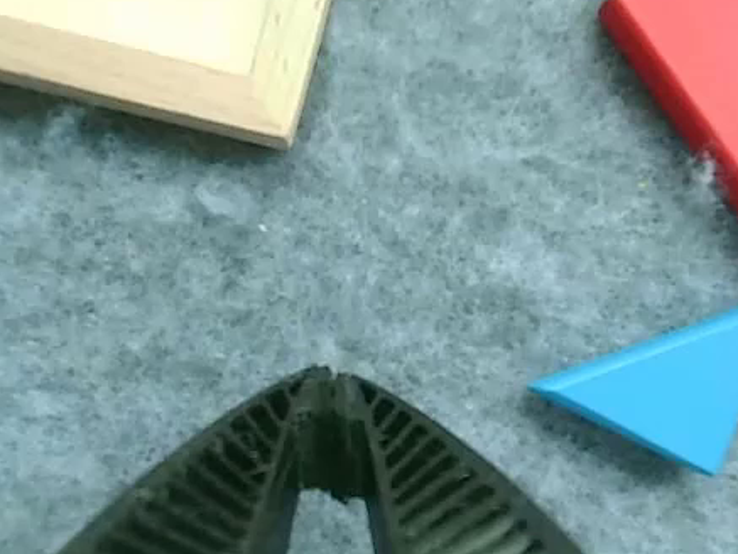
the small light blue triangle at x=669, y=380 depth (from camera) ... 12.8 centimetres
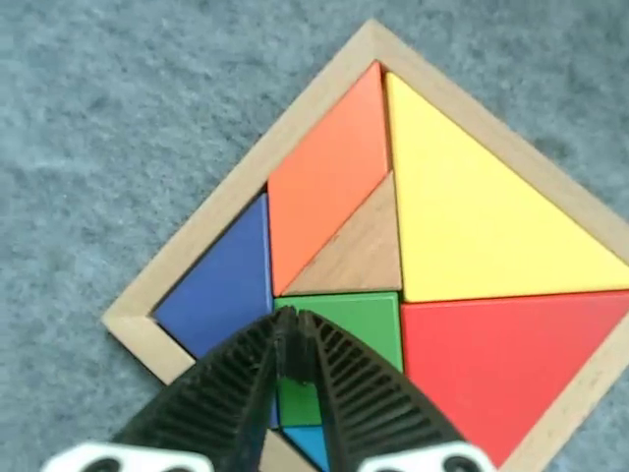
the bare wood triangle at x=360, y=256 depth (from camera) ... 12.7 centimetres
